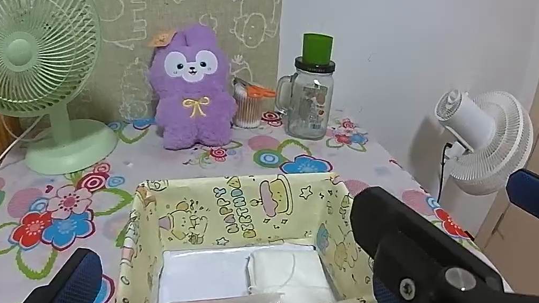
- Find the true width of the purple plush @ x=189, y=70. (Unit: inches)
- 4.8 in
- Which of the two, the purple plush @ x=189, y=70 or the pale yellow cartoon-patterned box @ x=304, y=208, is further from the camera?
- The purple plush
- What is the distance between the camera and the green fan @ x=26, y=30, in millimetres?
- 319 mm
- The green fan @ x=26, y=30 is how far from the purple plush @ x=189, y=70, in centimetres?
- 27.4 cm
